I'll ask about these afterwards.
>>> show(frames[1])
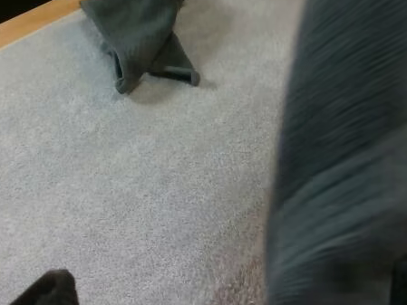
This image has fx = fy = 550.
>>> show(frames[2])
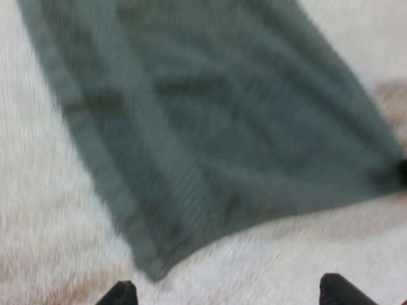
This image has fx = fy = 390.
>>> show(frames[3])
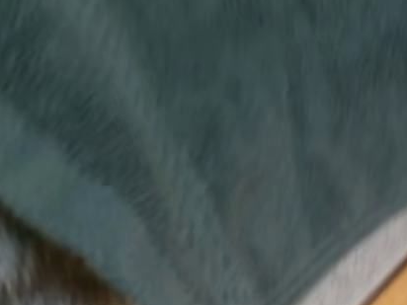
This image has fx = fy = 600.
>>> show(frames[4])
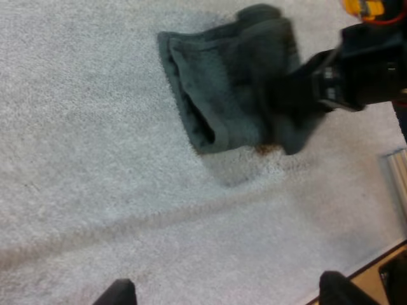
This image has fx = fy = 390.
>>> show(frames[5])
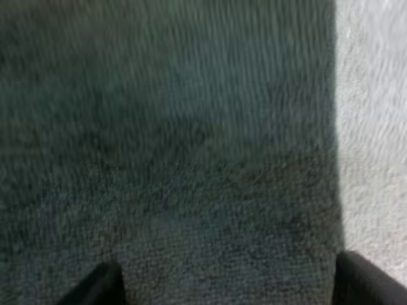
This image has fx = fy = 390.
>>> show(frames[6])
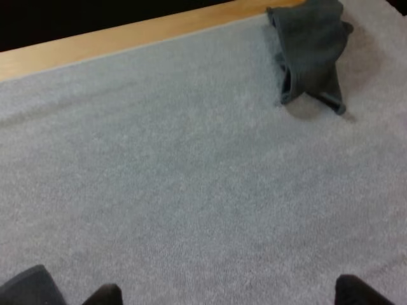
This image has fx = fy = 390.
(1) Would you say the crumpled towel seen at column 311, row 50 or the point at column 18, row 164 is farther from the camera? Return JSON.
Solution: {"answer": "crumpled towel seen at column 311, row 50"}
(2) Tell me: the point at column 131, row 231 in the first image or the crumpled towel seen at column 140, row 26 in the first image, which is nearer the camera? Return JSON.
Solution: {"answer": "point at column 131, row 231 in the first image"}
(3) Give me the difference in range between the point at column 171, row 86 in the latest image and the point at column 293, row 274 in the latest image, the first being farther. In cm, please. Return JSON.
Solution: {"answer_cm": 7.7}
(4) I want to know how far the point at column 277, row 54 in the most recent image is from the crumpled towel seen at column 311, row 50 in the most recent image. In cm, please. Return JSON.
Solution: {"answer_cm": 4.4}
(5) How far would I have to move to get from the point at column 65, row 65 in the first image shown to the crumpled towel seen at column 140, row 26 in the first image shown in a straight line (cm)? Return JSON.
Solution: {"answer_cm": 9.0}
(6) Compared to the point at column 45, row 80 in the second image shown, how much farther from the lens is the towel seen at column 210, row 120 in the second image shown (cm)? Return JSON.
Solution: {"answer_cm": 5.3}
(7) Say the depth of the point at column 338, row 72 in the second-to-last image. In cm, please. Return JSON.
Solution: {"answer_cm": 12.2}
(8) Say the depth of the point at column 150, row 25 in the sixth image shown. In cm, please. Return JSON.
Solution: {"answer_cm": 52.0}
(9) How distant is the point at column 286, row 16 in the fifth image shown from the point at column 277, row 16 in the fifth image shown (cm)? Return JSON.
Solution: {"answer_cm": 0.3}
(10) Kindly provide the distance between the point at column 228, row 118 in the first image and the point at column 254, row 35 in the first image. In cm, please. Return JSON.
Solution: {"answer_cm": 13.0}
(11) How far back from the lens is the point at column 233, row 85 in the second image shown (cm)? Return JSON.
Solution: {"answer_cm": 32.6}
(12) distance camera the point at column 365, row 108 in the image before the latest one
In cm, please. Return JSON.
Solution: {"answer_cm": 12.6}
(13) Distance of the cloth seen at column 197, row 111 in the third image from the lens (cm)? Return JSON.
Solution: {"answer_cm": 13.5}
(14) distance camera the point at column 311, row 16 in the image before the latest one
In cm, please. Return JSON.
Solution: {"answer_cm": 11.6}
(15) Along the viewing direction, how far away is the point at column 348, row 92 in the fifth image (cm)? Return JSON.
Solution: {"answer_cm": 12.4}
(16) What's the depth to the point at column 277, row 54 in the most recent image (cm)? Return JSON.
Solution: {"answer_cm": 52.0}
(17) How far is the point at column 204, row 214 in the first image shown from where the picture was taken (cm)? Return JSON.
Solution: {"answer_cm": 46.8}
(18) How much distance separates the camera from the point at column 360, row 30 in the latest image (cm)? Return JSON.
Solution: {"answer_cm": 54.8}
